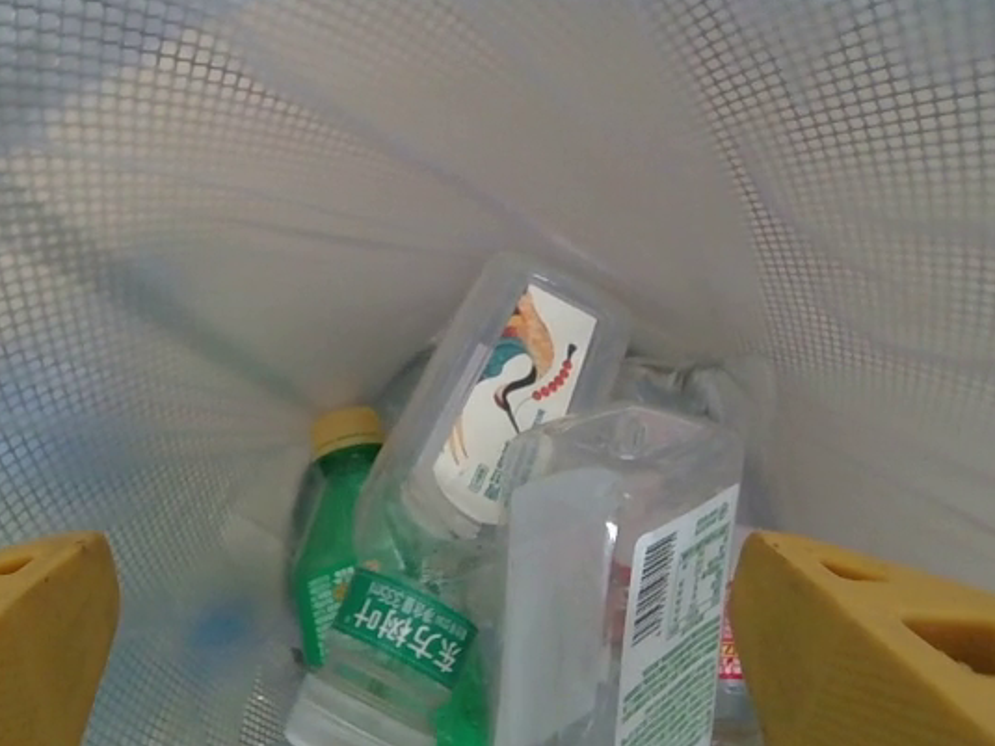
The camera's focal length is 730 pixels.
**Turn the picture a quarter turn clockwise: would the crane-labelled bottle seen at (506,373) be below or above the green bottle seen at (326,559)?**
below

**Reading the picture like a line of English text, which of the green bottle seen at (326,559) or the crane-labelled bottle seen at (506,373) would you reach last?**
the crane-labelled bottle

